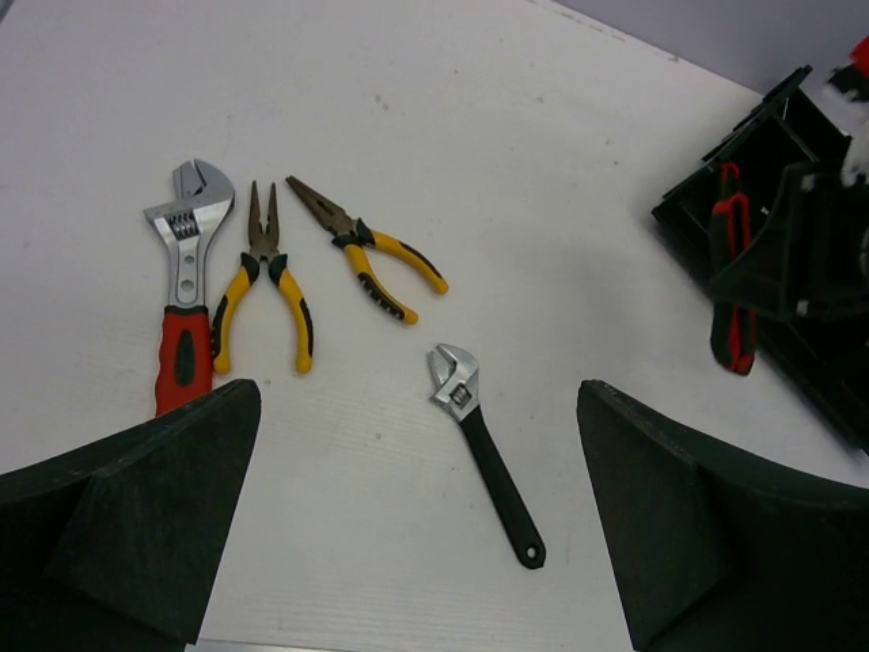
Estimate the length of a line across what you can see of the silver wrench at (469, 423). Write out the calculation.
Physical size ≈ 18.1 cm
Opposite edges: (441, 344), (521, 563)
Size in the image = √((521 − 441)² + (563 − 344)²) = 233 px
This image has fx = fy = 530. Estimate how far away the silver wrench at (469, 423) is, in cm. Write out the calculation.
Depth = focal length × physical size ÷ size in the image = 530 × 18.1 ÷ 233 = 41.2 cm
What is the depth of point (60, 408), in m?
0.346
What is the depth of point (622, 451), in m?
0.114
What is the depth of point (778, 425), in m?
0.537
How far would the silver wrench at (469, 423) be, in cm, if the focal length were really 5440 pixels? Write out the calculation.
Depth = focal length × physical size ÷ size in the image = 5440 × 18.1 ÷ 233 = 422.6 cm
